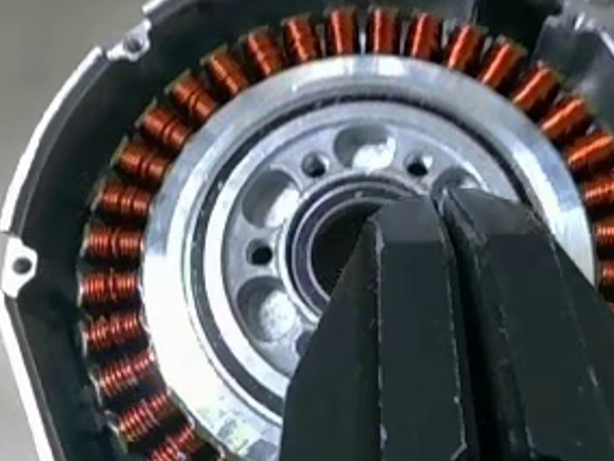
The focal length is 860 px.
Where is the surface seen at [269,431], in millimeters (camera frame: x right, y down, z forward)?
(-4, 24, 108)

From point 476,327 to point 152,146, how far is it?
0.07 m

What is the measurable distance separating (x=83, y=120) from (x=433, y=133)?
4.9 centimetres

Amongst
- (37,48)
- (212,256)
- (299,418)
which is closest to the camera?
(299,418)

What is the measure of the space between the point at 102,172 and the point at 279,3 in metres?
0.04

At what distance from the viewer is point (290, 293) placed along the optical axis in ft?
0.37

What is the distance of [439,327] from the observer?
71mm

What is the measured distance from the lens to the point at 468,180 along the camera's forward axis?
0.381 ft

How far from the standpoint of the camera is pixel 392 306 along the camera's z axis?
7.4cm

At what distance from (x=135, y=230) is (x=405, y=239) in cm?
5.0

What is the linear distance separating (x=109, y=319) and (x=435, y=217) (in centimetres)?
4.8

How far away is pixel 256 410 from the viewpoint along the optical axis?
0.360 ft

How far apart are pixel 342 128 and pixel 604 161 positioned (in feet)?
0.12

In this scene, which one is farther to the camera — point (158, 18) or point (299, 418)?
point (158, 18)

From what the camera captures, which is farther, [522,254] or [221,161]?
[221,161]

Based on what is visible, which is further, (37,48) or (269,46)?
(37,48)

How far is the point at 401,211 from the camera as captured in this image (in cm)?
9.3

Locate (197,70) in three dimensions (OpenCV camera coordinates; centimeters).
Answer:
(-1.6, -2.4, 12.7)

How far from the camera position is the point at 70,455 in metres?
0.11

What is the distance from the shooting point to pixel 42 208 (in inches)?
4.54

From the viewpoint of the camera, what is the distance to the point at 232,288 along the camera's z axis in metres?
0.11

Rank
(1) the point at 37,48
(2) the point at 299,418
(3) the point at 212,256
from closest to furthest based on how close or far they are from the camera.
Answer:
(2) the point at 299,418, (3) the point at 212,256, (1) the point at 37,48

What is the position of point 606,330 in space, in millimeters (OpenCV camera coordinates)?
(26, 8, 73)
